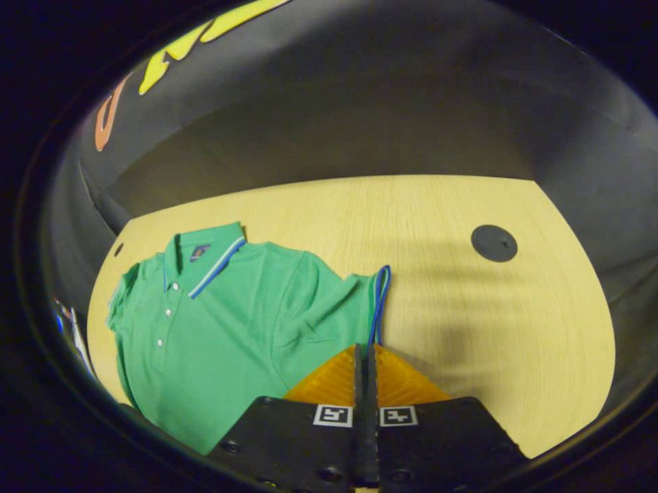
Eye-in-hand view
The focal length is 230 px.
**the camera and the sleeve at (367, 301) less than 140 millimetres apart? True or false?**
false

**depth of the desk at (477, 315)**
5.6 inches

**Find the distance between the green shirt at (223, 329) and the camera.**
7.6 inches

